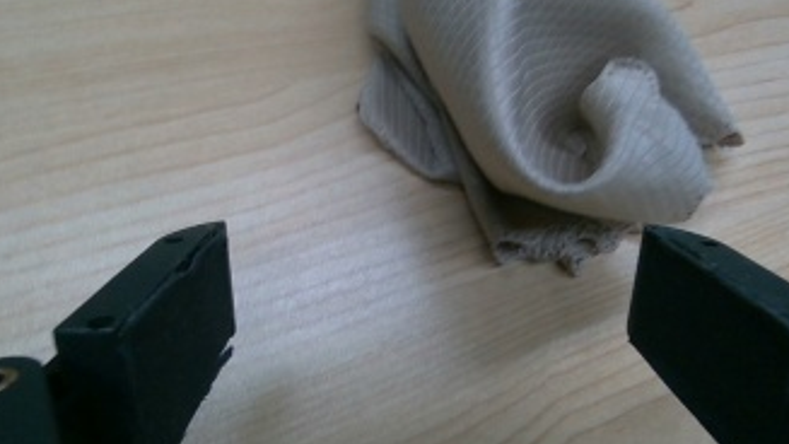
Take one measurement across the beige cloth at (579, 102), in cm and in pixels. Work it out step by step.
Actual span ≈ 9.4 cm
Endpoints: (360, 102), (722, 102)
Span in the image = 722 − 360 = 362 px
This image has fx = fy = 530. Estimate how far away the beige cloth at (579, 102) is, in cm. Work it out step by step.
Depth = focal length × actual span / span in the image = 530 × 9.4 / 362 = 13.8 cm
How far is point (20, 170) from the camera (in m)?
0.141
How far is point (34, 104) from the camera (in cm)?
15.3
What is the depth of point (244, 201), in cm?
14.0
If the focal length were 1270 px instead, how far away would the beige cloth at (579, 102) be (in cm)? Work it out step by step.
Depth = focal length × actual span / span in the image = 1270 × 9.4 / 362 = 33.0 cm
